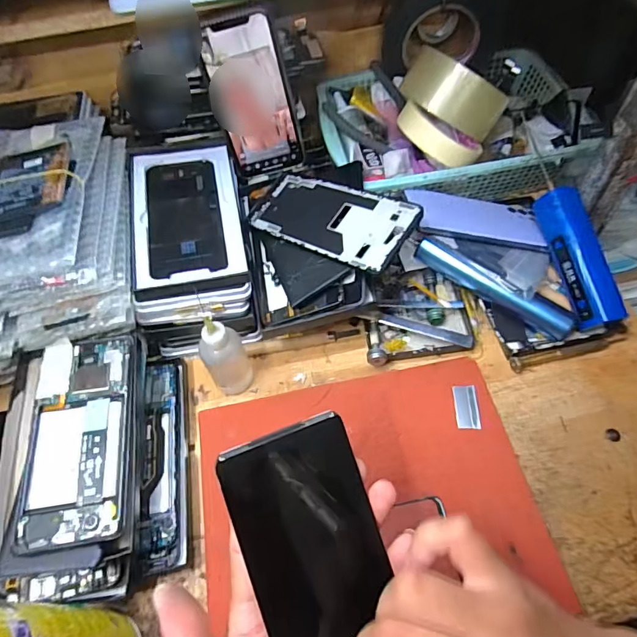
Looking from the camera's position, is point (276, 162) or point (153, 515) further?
point (276, 162)

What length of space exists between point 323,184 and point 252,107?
0.105 m

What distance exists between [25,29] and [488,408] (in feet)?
1.670

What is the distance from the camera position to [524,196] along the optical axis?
515mm

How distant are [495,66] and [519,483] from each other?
471 mm

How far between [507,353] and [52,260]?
37.8cm

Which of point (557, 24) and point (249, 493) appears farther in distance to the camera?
point (557, 24)

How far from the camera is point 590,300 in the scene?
400 mm

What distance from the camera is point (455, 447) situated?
14.84 inches

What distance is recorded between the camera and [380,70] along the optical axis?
523mm

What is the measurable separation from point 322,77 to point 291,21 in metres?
0.073

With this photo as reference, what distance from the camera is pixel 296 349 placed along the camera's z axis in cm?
43.8

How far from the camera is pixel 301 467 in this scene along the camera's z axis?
24.2cm

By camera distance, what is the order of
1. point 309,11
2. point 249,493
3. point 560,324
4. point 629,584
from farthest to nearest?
1. point 309,11
2. point 560,324
3. point 629,584
4. point 249,493

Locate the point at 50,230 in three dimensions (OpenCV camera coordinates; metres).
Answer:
(-0.205, -0.067, 0.351)

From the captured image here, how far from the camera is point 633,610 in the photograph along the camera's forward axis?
312 millimetres

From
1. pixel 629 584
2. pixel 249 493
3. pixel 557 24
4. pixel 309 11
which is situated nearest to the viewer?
pixel 249 493

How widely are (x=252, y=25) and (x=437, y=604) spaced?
443 millimetres

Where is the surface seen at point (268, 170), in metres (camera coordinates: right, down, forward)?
(-0.054, -0.160, 0.494)

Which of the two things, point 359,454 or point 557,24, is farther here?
point 557,24

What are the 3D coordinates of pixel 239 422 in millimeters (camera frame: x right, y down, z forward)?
(-69, 91, 401)

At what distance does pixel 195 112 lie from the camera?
1.478 ft

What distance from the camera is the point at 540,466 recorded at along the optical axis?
0.369 metres
